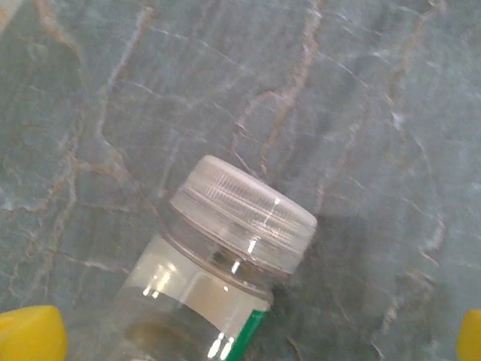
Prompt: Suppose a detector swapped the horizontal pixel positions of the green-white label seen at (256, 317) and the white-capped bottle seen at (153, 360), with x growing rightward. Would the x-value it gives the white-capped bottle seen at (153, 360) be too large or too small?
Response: too large

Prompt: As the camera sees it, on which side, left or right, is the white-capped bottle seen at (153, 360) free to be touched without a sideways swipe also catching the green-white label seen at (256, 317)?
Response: left

